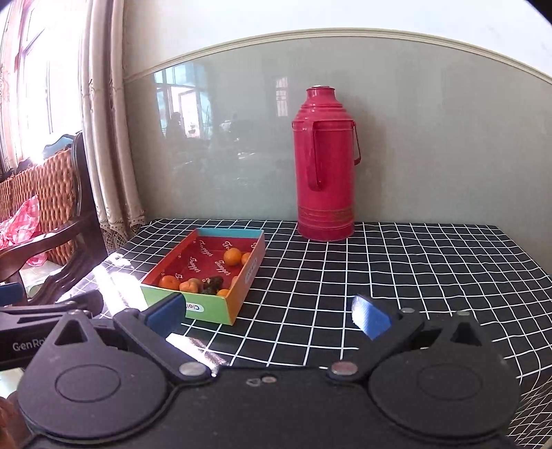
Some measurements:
- Say which is more distant from the camera: pixel (x=283, y=169) or pixel (x=301, y=130).
= pixel (x=283, y=169)
- What is the depth value of pixel (x=277, y=68), in cm?
= 60.3
- Note to self: check how much farther pixel (x=171, y=109) is from the camera than pixel (x=398, y=64). (in cm)
= 21.4
- distance from camera to pixel (x=396, y=223), in cm?
= 66.3
- Not the pixel distance, the real one: how far is pixel (x=283, y=169) from pixel (x=398, y=64), in cm?
= 45.7
